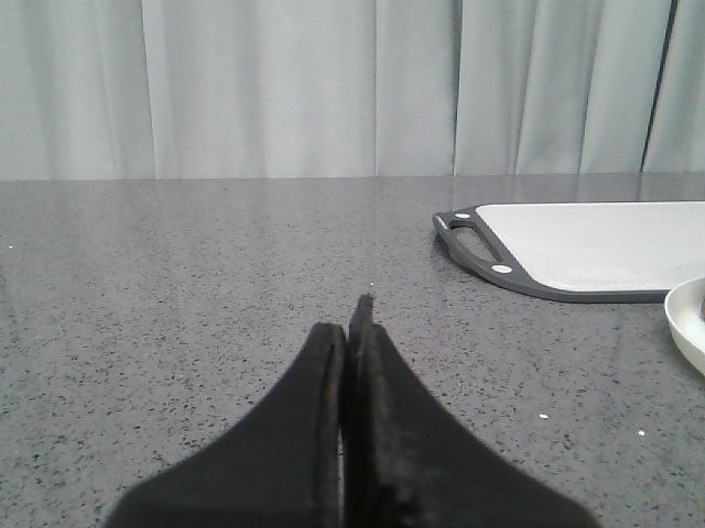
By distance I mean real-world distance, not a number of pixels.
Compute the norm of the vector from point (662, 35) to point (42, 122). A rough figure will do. In the real scene, point (662, 35) and point (42, 122) are separated by 0.86 m, point to point.
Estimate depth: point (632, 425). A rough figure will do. Seen from the camera, point (632, 425) lies at a depth of 0.26 m.
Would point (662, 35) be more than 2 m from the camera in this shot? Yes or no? No
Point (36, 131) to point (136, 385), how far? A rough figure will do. The estimated distance from point (136, 385) to point (36, 131) is 0.60 m.
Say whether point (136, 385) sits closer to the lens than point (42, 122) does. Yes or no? Yes
